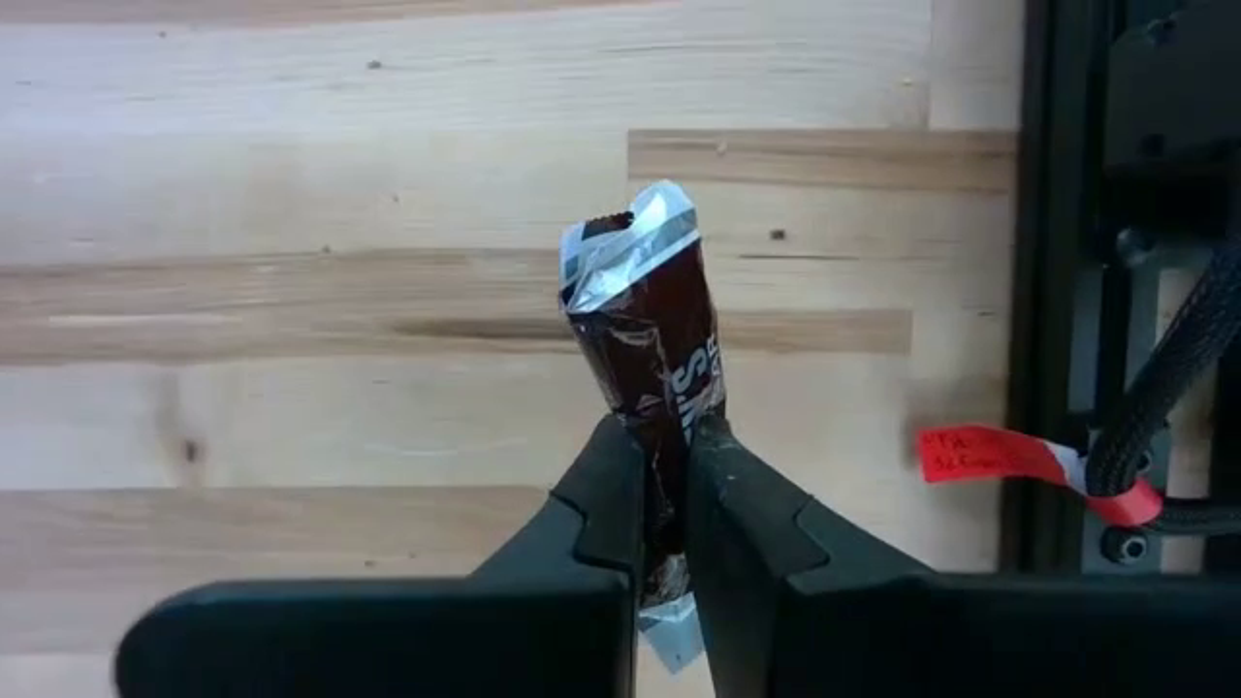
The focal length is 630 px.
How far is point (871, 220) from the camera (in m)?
0.153
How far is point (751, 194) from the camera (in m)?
0.152
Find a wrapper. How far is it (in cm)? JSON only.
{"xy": [635, 297], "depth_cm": 8.7}
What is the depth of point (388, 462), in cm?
15.9
